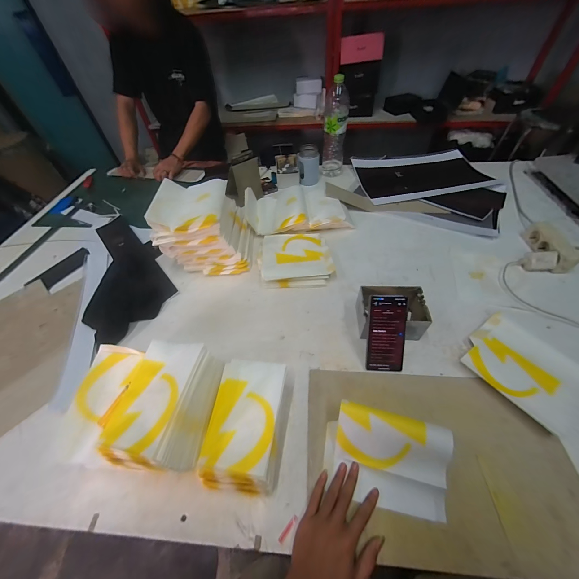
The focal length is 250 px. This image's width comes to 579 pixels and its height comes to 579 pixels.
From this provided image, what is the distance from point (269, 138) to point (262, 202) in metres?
1.325

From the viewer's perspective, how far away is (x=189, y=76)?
1044mm

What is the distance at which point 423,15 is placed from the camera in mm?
1262

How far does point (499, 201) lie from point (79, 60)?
2699 millimetres

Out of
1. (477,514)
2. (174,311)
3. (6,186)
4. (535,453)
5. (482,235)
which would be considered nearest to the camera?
(477,514)

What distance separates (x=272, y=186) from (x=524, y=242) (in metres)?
0.848

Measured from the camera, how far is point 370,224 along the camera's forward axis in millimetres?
827

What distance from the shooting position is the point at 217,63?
1582 millimetres

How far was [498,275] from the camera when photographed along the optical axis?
66.6 centimetres

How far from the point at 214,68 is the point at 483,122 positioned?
1.703m

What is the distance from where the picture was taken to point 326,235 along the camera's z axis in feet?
2.637

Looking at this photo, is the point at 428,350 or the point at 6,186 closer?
the point at 428,350

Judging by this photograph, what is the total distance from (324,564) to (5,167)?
2777 millimetres

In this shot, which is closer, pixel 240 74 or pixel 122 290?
pixel 122 290

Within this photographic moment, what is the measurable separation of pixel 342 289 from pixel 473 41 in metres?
1.753

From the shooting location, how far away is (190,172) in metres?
1.090

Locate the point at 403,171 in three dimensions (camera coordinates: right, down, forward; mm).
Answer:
(461, -476, 1010)

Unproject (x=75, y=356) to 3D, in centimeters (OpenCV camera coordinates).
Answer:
(-48.8, 15.3, 57.1)

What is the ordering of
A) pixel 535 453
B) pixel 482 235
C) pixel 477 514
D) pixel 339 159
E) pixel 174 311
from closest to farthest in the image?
pixel 477 514, pixel 535 453, pixel 174 311, pixel 482 235, pixel 339 159

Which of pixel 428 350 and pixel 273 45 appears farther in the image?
pixel 273 45

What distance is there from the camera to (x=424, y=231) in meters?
0.771

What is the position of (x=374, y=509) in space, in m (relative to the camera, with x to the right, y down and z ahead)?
(0.135, 0.350, 0.397)

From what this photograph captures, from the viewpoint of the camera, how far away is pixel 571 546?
1.196ft
